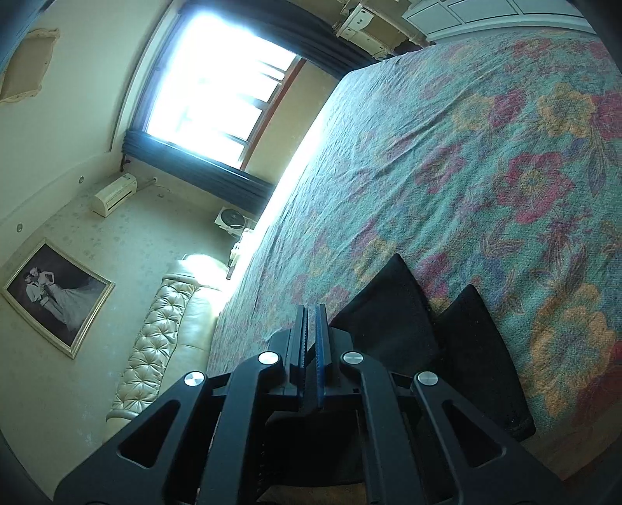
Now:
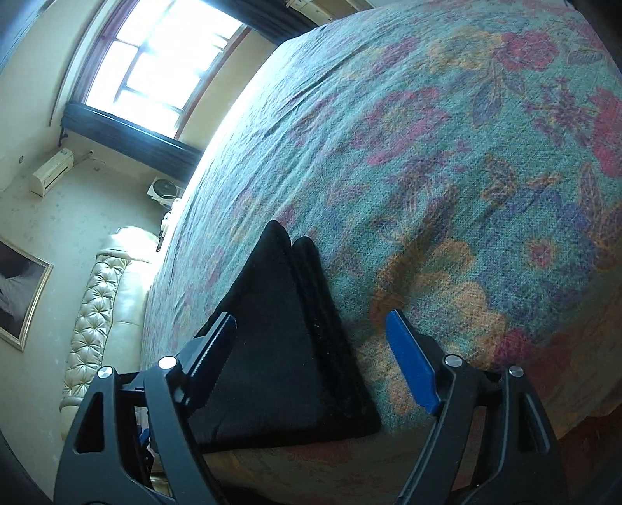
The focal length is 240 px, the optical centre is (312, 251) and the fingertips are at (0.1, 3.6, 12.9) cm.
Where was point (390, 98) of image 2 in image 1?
[521, 158]
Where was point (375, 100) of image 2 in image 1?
[508, 158]
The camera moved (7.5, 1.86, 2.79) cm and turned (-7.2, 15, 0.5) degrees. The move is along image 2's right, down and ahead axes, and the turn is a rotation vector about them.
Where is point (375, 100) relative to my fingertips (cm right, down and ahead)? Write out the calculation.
In image 1: (508, 158)
Lens distortion: too large to triangulate
Estimated depth ≈ 17.8 cm
Right of the camera ≈ 5.7 cm
Down from the camera ≈ -13.6 cm
From the fingertips = (right, down, depth) - fingertips = (5.7, -13.6, 17.8) - (0.1, 3.6, 12.9) = (5.6, -17.2, 4.9) cm
Between the fingers? no
